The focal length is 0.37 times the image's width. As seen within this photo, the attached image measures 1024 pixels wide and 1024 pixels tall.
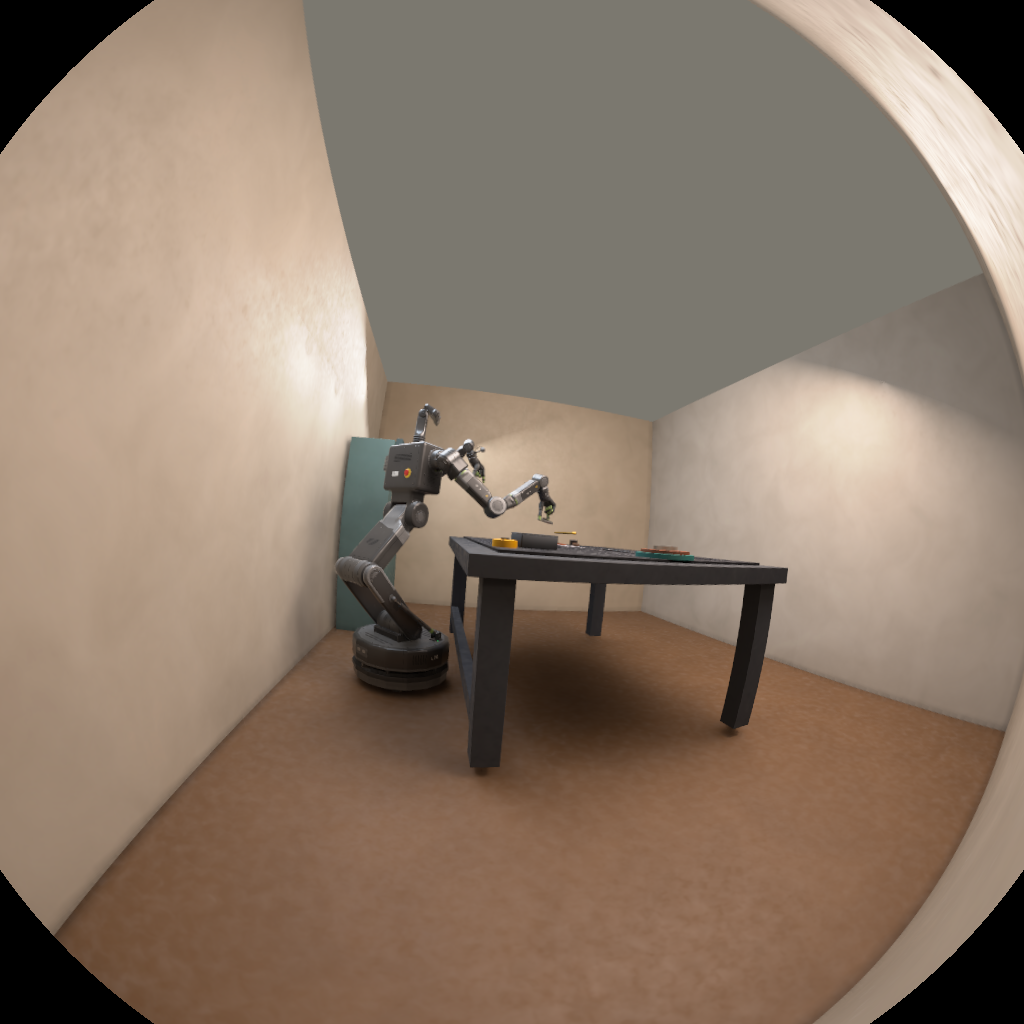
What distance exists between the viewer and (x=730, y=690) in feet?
4.394

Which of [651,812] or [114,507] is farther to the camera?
[651,812]

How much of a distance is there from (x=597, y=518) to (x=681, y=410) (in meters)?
1.599

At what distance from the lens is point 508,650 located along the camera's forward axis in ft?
3.548

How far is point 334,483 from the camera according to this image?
2.396 metres

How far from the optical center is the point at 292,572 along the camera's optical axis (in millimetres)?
1710

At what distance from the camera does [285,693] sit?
4.519ft

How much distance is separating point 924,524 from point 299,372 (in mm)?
3428

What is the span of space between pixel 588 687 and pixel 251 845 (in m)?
1.808

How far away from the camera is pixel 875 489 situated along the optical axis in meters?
1.573

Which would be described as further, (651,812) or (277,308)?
(277,308)

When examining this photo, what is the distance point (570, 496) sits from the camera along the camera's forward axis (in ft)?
13.939

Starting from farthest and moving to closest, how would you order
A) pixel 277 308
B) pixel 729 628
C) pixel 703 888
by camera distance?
pixel 729 628 → pixel 277 308 → pixel 703 888

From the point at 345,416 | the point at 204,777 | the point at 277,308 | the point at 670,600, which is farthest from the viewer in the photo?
the point at 670,600

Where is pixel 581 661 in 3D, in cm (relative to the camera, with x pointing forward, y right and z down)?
(241.0, 47.5, 102.3)

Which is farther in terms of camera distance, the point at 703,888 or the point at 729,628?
the point at 729,628

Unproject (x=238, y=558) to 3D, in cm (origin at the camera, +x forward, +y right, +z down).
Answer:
(113.4, -101.4, 17.2)

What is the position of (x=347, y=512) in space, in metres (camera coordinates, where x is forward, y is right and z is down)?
(2.576, -1.203, 0.004)

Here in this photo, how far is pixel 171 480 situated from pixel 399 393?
11.317 feet

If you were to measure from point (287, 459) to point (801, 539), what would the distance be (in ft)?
10.739

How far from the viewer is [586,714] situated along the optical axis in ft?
5.238

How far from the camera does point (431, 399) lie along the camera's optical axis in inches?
156.81

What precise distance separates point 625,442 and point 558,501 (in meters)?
1.153
